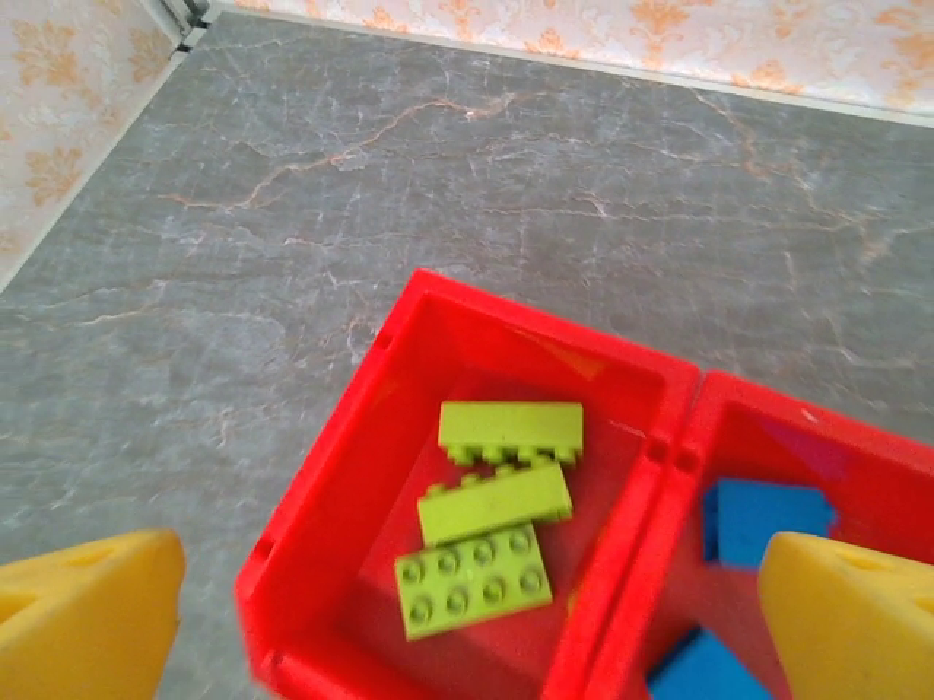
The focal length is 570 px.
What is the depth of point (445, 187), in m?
0.35
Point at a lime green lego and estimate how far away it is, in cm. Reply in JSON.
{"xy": [485, 576], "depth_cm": 24.0}
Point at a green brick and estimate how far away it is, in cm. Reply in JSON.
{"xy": [523, 495], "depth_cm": 23.8}
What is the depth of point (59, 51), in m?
0.46
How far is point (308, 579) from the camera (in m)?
0.23
